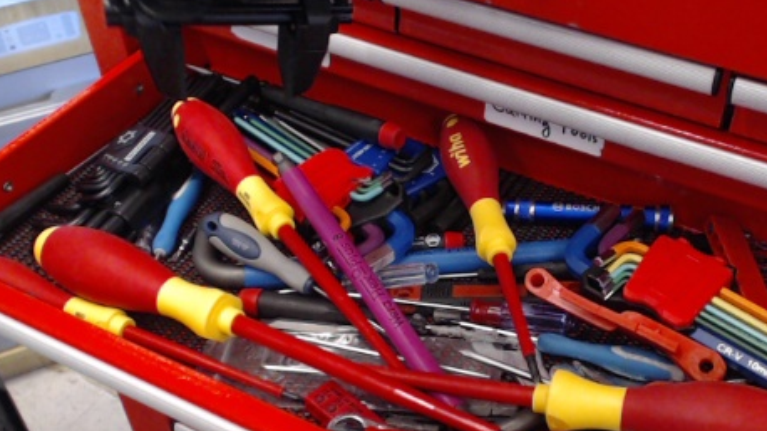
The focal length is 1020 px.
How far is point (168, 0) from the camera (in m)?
0.421
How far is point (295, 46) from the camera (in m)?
0.440
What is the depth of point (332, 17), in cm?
44.3
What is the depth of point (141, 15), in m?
0.410
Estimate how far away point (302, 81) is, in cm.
46.3
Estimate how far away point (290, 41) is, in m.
0.455
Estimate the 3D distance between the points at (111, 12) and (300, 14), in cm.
7.6
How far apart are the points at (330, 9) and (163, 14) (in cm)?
6.9
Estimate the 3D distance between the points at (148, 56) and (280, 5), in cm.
5.9
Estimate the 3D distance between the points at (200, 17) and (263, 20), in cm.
2.6
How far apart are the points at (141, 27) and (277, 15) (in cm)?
5.6
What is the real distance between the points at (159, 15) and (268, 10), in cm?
4.4
